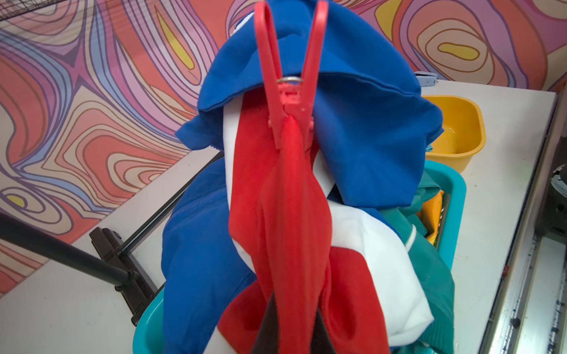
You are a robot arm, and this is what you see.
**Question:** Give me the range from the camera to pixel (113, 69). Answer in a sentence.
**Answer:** Pixel (113, 69) lies at roughly 20.2 in from the camera.

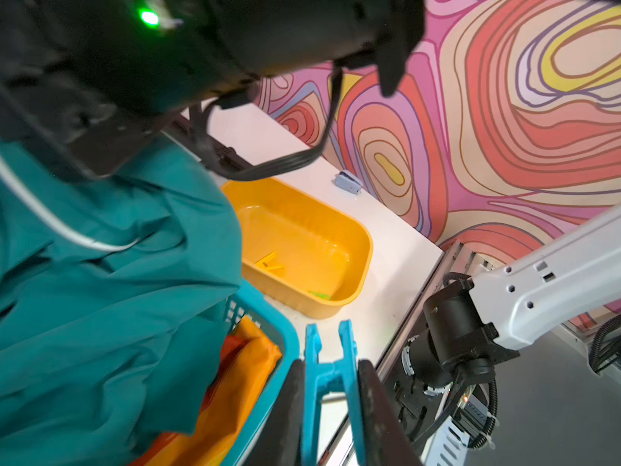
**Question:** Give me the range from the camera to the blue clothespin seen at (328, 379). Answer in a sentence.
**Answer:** The blue clothespin seen at (328, 379) lies at roughly 3.3 in from the camera.

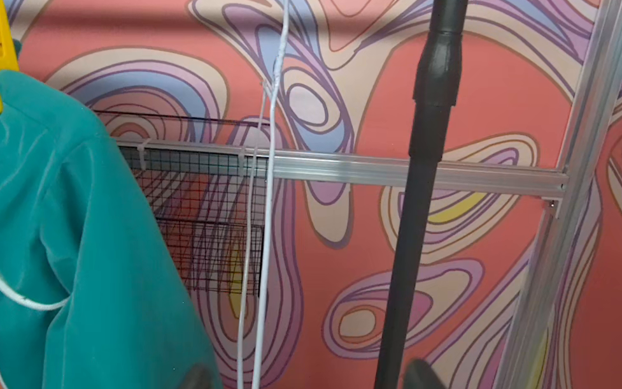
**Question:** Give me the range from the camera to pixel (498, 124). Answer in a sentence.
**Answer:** Pixel (498, 124) lies at roughly 23.5 in from the camera.

